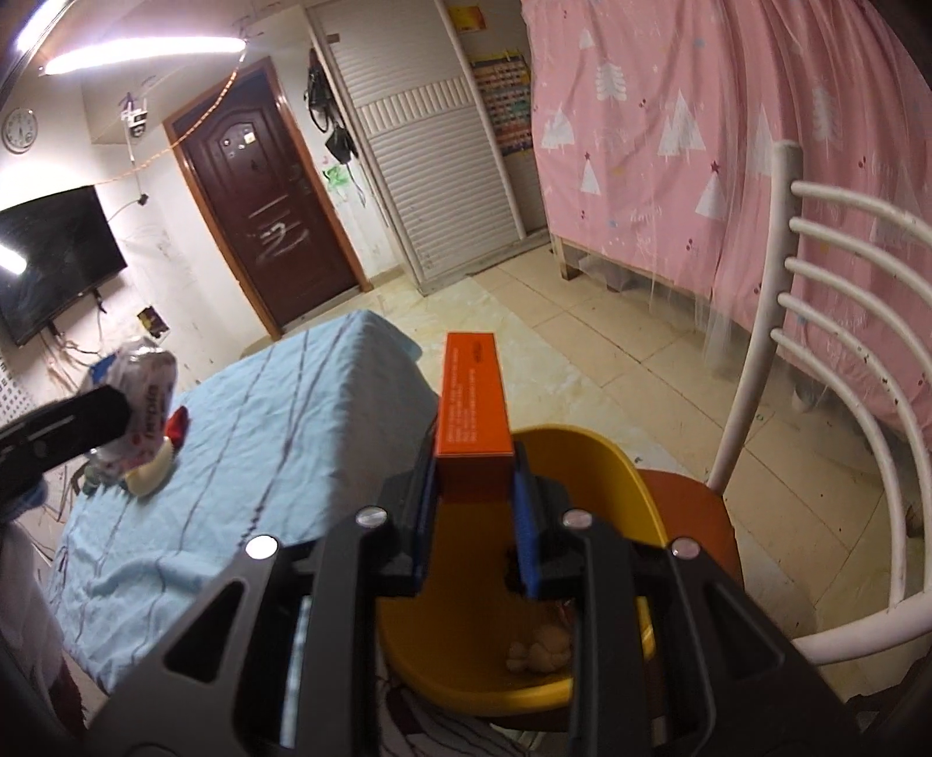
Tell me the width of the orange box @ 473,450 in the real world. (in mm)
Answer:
about 23 millimetres
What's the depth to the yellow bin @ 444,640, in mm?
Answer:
about 270 millimetres
